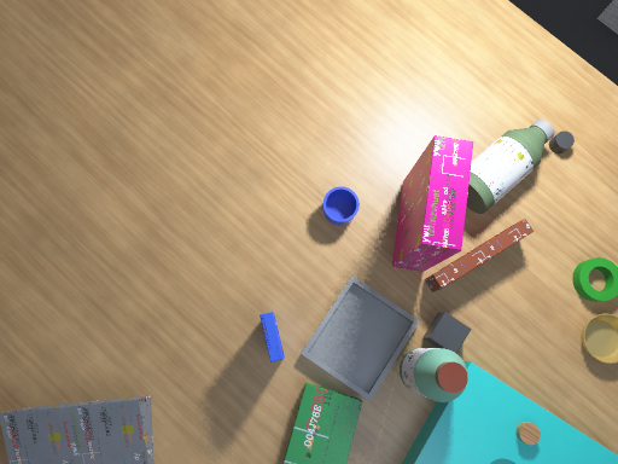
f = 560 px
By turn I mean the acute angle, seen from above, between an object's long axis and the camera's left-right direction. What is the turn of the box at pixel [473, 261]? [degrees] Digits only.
31

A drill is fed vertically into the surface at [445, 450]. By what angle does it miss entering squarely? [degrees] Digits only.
0

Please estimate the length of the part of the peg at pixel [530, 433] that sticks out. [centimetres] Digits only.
1.1

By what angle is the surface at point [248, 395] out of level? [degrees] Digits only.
0

